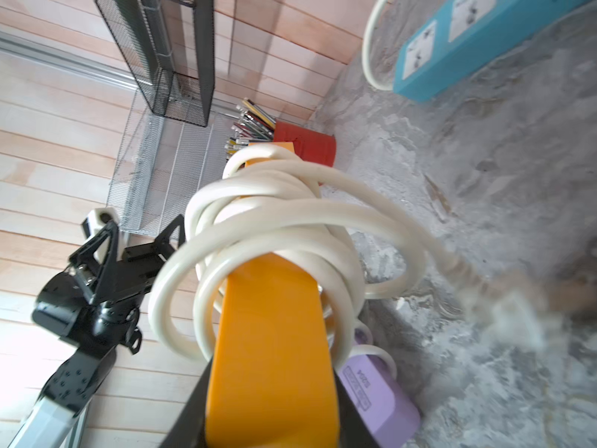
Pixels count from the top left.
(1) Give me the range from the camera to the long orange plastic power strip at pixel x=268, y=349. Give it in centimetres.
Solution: 6.8 centimeters.
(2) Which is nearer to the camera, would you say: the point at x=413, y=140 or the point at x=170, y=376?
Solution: The point at x=413, y=140.
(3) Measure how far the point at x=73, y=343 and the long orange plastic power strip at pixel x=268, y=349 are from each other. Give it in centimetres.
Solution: 38.7 centimeters.
